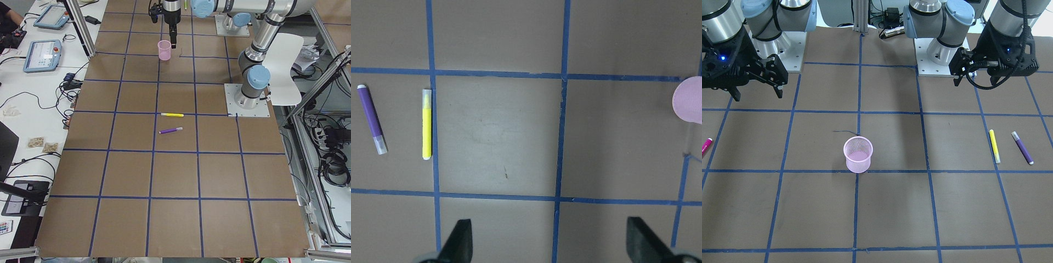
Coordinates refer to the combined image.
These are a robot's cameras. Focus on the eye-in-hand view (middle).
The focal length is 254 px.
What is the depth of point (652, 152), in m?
0.485
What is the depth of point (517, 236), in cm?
52.3
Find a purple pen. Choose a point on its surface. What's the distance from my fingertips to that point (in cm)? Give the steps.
Where the fingertips would meet: pixel (547, 223), depth ≈ 16.0 cm
Purple pen: pixel (371, 119), depth ≈ 47.3 cm
Ahead = object depth − fingertip depth = 47.3 − 16.0 = 31.3 cm
Right of the fingertips ≈ -30.5 cm
Down from the fingertips ≈ -8.1 cm
Total distance = √(ahead² + right² + down²) = √(31.3² + (-30.5)² + (-8.1)²) = 44.4 cm
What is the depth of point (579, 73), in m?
0.457
